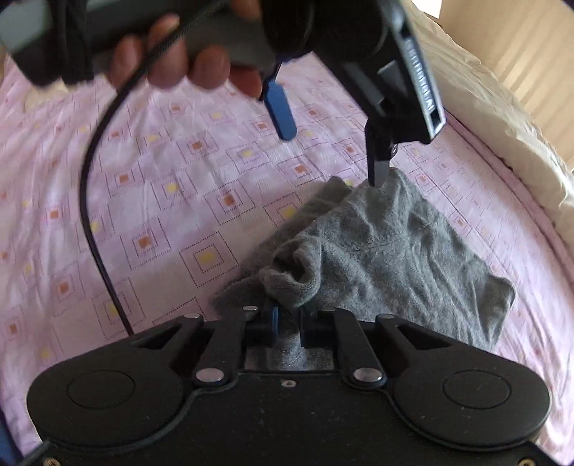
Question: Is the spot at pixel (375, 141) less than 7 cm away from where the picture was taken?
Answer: No

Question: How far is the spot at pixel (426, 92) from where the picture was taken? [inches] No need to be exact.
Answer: 4 in

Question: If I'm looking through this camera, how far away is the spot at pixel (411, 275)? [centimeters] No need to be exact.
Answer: 21 cm

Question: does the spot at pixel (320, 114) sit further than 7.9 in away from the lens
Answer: Yes

